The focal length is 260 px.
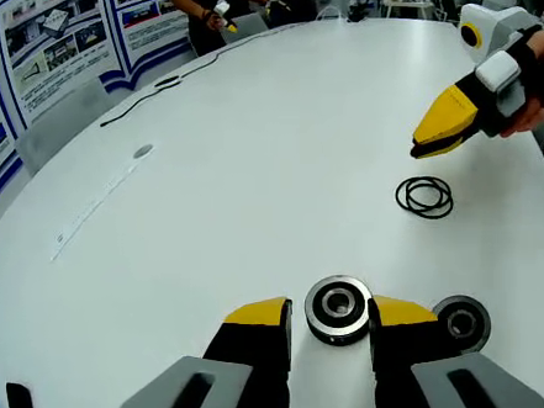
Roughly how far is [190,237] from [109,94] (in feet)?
6.905

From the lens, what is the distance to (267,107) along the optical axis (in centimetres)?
42.3

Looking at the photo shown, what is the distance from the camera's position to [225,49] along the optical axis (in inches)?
41.21

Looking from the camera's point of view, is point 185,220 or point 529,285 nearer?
point 529,285

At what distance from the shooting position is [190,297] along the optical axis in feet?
0.653

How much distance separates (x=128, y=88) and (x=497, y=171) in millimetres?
2378

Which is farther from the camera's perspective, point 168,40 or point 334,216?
point 168,40

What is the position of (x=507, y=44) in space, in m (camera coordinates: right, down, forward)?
(0.169, -0.117, 0.107)

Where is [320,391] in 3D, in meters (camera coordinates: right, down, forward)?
(0.022, 0.113, 0.127)

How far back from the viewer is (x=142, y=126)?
53.9 cm

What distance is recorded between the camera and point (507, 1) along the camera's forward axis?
0.342ft

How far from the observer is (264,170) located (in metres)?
0.294

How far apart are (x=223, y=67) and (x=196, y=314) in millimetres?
790

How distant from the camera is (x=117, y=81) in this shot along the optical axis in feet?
5.611

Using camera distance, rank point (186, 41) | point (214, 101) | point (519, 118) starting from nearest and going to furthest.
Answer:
point (519, 118)
point (214, 101)
point (186, 41)

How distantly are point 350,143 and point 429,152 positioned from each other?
13.5 cm

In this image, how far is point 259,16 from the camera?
136.8 centimetres
